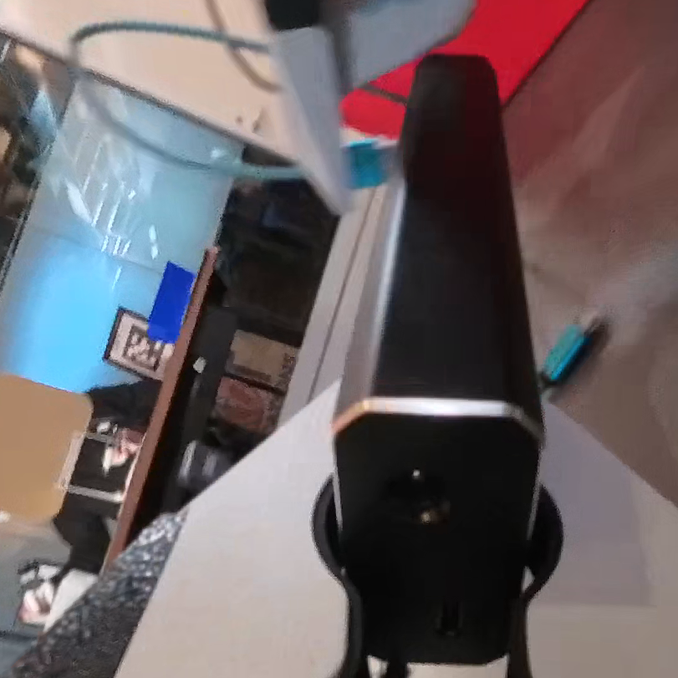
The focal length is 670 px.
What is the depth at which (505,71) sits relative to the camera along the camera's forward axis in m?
0.349

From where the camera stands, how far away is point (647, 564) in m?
0.078

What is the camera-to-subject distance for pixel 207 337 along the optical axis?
6.337 ft

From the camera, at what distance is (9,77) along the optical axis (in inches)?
165.52

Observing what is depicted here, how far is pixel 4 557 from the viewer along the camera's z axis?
372.3 cm
